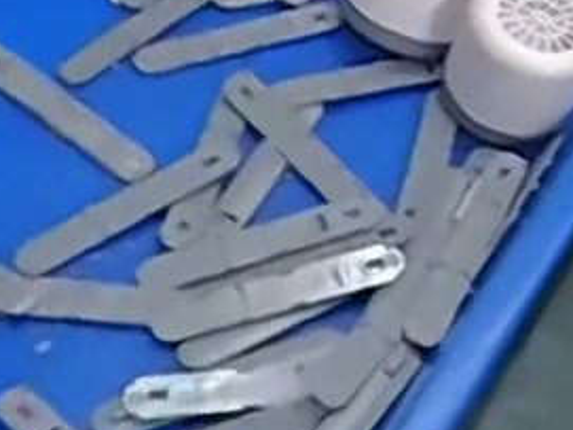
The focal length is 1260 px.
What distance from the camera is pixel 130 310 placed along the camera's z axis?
0.472 meters

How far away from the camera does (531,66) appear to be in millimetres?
491

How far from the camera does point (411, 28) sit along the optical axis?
0.548 metres

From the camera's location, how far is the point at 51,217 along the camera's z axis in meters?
0.500

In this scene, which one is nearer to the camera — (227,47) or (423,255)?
(423,255)

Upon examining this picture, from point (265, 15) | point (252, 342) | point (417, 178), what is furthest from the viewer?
point (265, 15)

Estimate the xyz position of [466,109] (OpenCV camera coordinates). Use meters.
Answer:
(0.074, -0.044, 0.520)

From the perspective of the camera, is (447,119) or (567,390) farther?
(447,119)

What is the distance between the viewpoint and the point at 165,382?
1.483 ft

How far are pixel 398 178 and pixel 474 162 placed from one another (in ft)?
0.106

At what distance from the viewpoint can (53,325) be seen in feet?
1.540

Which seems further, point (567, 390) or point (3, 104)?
point (3, 104)

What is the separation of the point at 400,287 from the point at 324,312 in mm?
30

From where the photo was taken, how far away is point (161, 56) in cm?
55.2

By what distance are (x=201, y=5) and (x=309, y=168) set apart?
0.108m

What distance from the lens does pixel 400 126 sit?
53.2 centimetres

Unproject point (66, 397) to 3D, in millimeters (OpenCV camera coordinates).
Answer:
(-76, 63, 451)

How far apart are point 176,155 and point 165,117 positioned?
20mm

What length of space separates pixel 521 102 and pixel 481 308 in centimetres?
8.7

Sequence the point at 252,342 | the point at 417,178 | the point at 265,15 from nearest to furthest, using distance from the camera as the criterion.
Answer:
the point at 252,342
the point at 417,178
the point at 265,15

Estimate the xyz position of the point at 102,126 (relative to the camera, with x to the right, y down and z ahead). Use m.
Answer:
(-0.076, -0.037, 0.526)

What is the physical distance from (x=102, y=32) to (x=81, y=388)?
0.176m

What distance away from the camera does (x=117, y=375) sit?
455 mm
